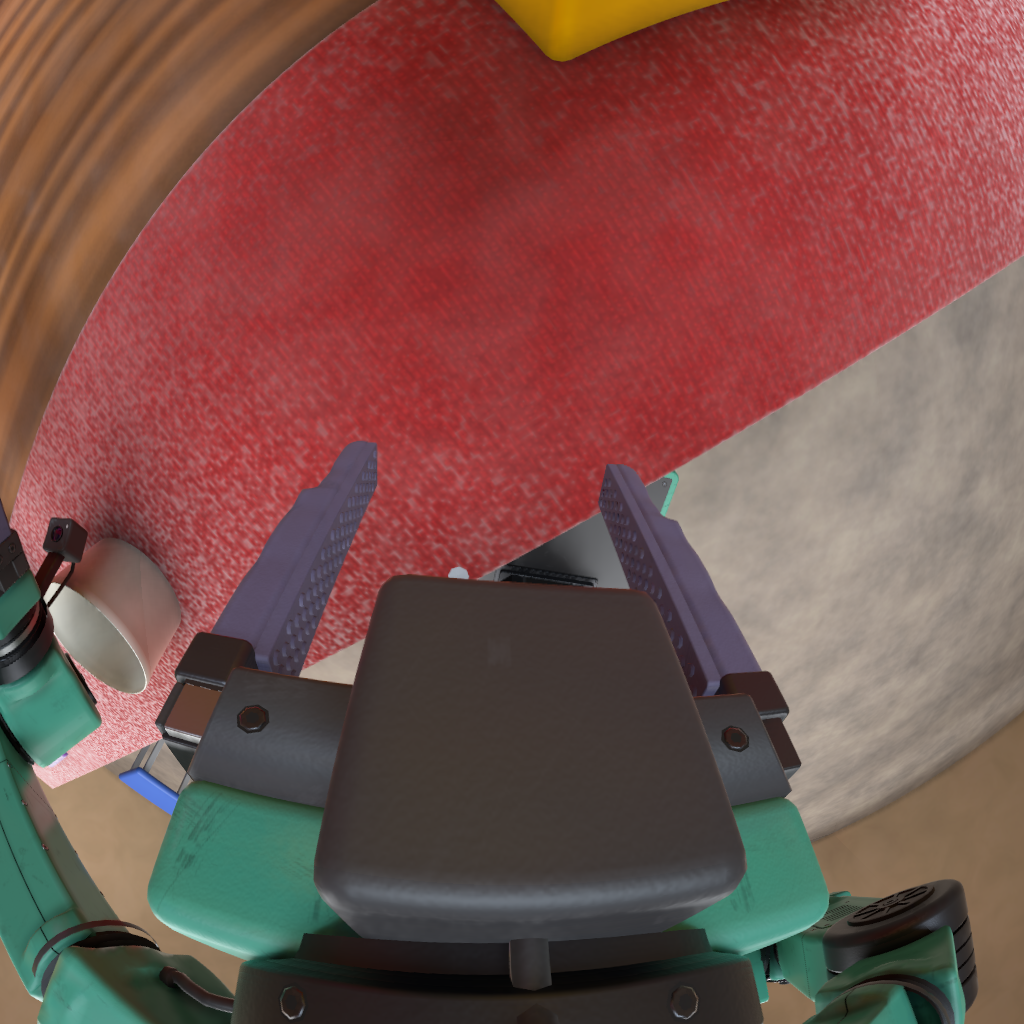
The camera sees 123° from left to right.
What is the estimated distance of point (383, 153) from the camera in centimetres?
17.0

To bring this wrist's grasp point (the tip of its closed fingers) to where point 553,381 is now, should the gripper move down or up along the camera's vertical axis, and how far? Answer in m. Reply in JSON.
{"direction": "up", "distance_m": 0.050}

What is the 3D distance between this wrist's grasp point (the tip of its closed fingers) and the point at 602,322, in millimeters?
101

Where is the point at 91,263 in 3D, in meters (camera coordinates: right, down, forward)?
(-0.275, -0.163, 0.193)

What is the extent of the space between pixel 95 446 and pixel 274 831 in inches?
13.72

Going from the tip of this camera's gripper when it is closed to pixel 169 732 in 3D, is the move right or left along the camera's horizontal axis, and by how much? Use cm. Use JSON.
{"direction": "left", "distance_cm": 4.6}

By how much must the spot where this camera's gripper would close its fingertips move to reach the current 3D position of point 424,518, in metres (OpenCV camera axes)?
(-0.042, 0.018, 0.099)

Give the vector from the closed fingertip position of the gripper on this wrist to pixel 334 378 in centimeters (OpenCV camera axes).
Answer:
(-8.4, -5.5, 5.8)

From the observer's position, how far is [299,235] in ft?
0.618

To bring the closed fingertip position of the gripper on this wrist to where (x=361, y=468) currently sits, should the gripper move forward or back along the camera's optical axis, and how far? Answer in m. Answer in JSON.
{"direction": "back", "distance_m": 0.027}

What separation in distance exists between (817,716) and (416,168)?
2.306m

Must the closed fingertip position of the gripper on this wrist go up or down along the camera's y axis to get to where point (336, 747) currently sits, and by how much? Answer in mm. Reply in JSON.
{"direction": "down", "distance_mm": 43}

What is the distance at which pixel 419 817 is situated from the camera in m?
0.027

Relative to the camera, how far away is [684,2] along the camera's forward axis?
4.40 inches

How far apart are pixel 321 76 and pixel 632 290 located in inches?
7.45

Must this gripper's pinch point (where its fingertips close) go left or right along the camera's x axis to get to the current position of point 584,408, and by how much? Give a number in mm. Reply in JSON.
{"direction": "right", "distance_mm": 44}

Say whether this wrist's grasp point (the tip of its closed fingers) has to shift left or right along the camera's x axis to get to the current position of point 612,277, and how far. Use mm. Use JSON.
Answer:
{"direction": "right", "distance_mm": 54}

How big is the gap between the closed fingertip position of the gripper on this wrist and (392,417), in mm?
94

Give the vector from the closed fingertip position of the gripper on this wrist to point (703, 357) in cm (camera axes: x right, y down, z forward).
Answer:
(10.3, -6.4, 4.8)

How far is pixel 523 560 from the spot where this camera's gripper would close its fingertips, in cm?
79.7
